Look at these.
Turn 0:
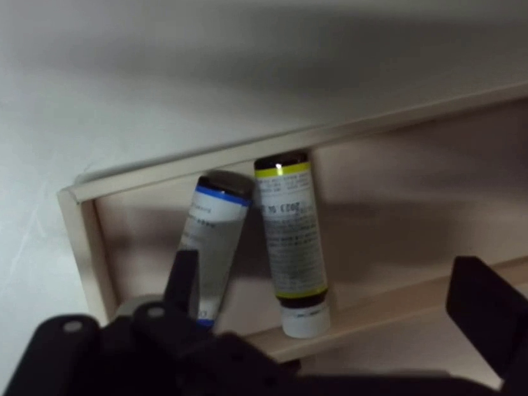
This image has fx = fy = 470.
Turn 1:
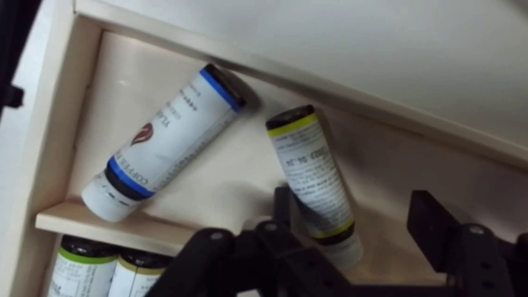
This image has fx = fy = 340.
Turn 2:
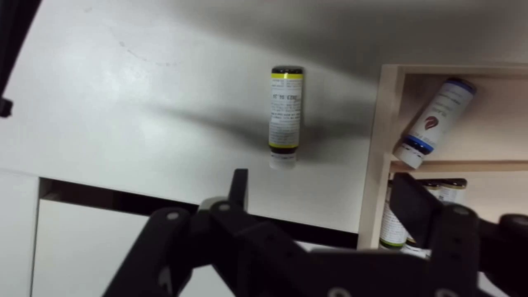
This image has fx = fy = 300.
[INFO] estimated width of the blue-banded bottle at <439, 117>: 2.5 centimetres
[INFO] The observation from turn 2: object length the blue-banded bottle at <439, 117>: 7.8 centimetres
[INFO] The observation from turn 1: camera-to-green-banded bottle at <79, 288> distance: 14.5 centimetres
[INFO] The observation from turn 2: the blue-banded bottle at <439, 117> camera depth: 24.1 centimetres
